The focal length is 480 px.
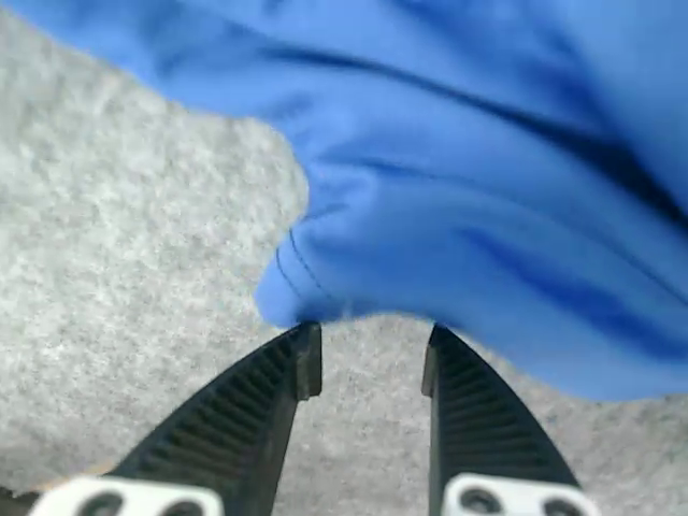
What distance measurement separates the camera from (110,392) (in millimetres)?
170

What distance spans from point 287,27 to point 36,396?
15.6cm

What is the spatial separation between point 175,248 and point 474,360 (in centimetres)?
8.9

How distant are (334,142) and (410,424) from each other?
0.11 meters

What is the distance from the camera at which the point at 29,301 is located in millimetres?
153

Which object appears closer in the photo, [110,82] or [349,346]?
[110,82]

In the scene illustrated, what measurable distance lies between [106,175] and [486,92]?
0.328 ft

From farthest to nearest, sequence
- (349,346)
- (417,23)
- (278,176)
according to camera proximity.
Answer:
(349,346), (278,176), (417,23)

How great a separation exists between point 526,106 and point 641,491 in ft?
0.52

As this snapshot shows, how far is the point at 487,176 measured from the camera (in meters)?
0.11

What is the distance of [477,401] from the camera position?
101 millimetres

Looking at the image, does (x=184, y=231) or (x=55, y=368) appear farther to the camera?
(x=55, y=368)

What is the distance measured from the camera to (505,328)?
0.13m

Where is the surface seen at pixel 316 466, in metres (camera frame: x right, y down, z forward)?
(-0.014, 0.078, 0.183)

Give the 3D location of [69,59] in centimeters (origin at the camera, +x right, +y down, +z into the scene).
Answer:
(-6.9, -4.8, 11.8)

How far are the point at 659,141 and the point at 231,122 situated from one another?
0.326ft

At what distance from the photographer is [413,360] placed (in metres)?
0.16

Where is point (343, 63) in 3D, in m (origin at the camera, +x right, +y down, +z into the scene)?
(-0.002, -0.041, 0.102)

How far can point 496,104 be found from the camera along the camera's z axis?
105 mm

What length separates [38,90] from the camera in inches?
4.78

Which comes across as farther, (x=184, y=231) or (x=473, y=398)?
(x=184, y=231)

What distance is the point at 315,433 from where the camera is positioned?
0.17m

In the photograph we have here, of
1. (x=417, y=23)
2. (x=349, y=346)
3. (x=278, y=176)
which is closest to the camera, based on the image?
(x=417, y=23)
